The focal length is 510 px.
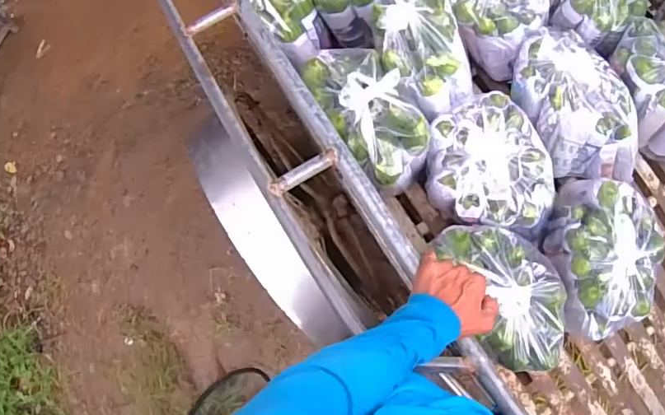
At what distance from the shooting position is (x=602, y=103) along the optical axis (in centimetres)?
87.5

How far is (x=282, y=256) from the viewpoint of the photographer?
0.85 metres

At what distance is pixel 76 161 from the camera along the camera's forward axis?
5.210 ft

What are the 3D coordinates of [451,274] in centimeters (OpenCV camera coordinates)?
(14.4, 8.2, 60.0)

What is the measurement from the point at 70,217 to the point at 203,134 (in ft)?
3.26

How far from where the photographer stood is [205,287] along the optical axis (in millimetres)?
1443

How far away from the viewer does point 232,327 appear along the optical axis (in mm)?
1434

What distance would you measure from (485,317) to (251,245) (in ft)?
1.28

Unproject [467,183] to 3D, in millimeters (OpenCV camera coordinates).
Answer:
(238, -45, 876)

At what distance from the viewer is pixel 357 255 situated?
1.15 metres

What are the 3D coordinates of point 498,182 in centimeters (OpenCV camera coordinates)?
(28.9, -4.6, 85.4)

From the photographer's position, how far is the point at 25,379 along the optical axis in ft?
4.80

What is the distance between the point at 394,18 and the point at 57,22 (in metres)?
1.53

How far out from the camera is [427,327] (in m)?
0.53

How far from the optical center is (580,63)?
35.46 inches
